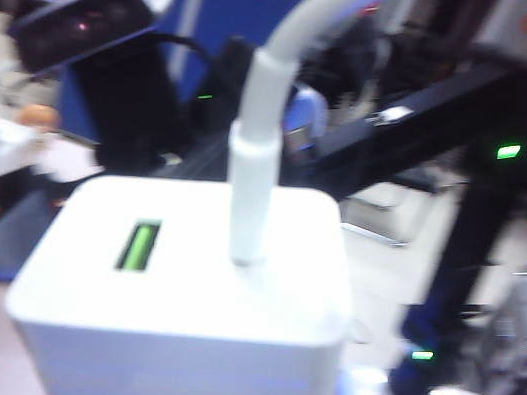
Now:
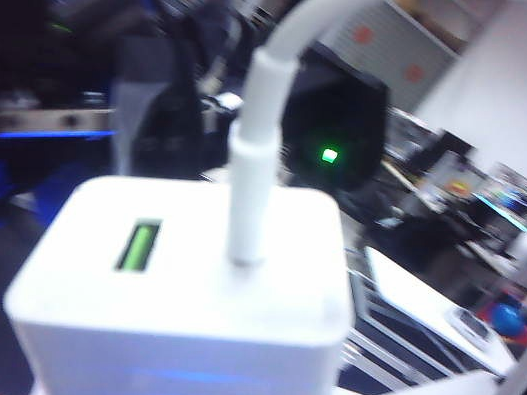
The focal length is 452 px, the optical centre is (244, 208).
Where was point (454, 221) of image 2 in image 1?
out of view
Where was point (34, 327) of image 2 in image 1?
on the gripper
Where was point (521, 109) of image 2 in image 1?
out of view
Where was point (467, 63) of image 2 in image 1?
out of view
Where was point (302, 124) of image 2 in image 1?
[473, 125]
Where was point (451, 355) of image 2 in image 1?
out of view
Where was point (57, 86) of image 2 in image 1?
hidden
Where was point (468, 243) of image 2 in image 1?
out of view
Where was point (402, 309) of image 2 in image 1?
out of view
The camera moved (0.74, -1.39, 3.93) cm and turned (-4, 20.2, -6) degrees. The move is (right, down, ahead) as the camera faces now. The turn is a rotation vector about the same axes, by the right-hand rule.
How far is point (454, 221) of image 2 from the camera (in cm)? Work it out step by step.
In image 1: out of view, so can't triangulate
Depth by eye ≈ 258.0 cm
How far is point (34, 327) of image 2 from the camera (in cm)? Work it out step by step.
In image 1: it moves with the camera, so can't triangulate
Depth by eye ≈ 5.7 cm
